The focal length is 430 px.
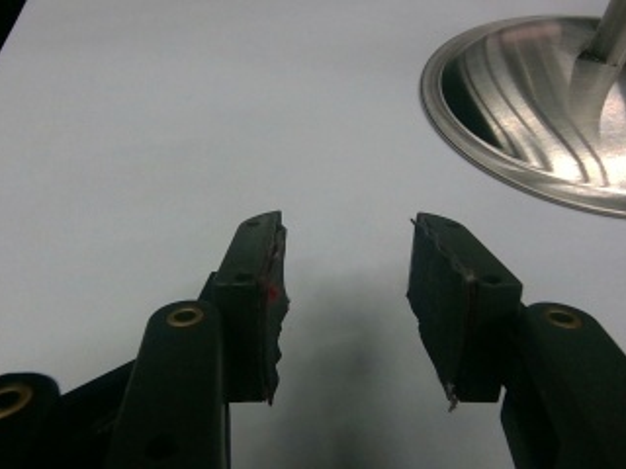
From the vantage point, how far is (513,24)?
22.7 centimetres

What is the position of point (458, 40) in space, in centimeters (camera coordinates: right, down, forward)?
(7.6, -10.2, 22.2)

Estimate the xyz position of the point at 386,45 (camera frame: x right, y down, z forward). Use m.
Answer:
(0.040, -0.103, 0.231)

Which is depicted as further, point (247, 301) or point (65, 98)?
point (65, 98)

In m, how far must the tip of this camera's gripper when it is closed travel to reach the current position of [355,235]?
0.039

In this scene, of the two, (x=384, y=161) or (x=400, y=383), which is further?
(x=384, y=161)

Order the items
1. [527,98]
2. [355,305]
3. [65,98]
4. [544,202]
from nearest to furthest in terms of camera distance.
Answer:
[355,305]
[544,202]
[527,98]
[65,98]

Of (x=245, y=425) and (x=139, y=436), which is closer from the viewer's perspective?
(x=139, y=436)

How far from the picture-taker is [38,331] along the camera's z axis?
5.26 inches

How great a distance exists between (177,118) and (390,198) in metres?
0.111

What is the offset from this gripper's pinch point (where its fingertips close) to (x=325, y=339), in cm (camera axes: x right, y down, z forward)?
(-0.5, 2.9, 1.4)

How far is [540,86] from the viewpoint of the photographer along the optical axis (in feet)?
0.623

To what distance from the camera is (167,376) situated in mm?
55

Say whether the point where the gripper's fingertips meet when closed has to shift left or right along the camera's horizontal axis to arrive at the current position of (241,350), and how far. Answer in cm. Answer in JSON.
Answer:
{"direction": "left", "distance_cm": 2.1}

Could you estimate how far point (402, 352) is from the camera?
0.122 metres

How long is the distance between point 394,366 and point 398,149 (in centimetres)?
9.4

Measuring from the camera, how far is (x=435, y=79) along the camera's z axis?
201 mm

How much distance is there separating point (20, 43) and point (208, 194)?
200 mm

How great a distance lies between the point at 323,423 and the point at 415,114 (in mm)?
138

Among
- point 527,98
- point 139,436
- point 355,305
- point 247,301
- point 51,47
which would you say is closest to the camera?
point 139,436

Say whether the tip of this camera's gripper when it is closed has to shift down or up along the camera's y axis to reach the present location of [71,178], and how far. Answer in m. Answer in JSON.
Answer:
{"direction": "up", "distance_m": 0.026}

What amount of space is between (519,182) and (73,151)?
0.189m

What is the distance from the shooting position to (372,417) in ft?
0.364

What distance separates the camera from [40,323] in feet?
0.443

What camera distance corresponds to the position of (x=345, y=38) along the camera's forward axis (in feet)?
0.786

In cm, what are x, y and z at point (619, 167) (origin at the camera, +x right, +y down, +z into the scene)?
(11.4, -2.5, 15.7)
